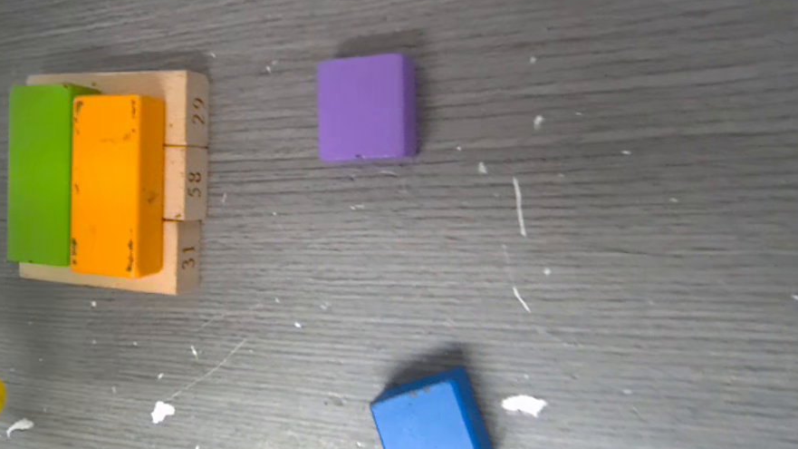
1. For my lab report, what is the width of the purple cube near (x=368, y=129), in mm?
Approx. 31 mm
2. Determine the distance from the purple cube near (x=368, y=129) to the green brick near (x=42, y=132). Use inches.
Approx. 4.7 in
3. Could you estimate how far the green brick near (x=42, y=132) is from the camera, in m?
Approx. 0.217 m
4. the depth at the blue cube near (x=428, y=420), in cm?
Approx. 18.4 cm
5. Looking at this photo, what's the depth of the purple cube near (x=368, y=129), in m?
Approx. 0.189 m
